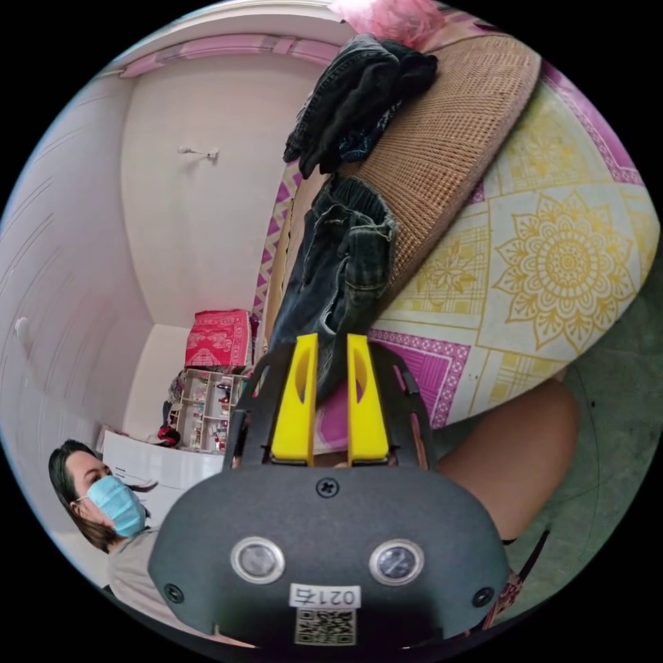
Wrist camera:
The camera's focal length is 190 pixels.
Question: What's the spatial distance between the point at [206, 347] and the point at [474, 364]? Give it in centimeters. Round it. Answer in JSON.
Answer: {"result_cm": 428}

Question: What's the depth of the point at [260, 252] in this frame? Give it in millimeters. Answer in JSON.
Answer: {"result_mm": 2898}

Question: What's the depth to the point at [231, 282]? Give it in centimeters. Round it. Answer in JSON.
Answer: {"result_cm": 328}

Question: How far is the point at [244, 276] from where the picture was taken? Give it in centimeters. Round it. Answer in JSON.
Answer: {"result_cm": 325}

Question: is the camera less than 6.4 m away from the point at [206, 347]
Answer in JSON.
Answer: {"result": true}

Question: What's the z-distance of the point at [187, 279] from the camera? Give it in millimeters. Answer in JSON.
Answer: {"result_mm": 2957}

